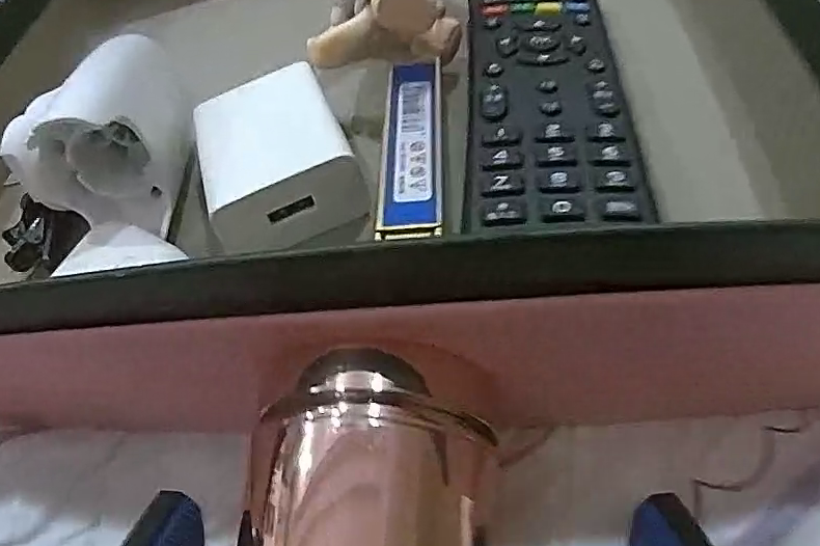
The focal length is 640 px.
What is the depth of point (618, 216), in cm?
13.0
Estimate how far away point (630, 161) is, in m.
0.14
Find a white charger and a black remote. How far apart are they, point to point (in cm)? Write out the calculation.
White charger: pixel (278, 164), depth ≈ 15.3 cm
Black remote: pixel (555, 155), depth ≈ 14.3 cm
Gap across the image ≈ 6.7 cm
Depth gap = 15.3 - 14.3 = 1.0 cm
Total distance = sqrt(gap across the image^2 + depth gap^2) = sqrt(6.7^2 + 1.0^2) = 6.8 cm
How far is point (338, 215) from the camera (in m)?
0.17
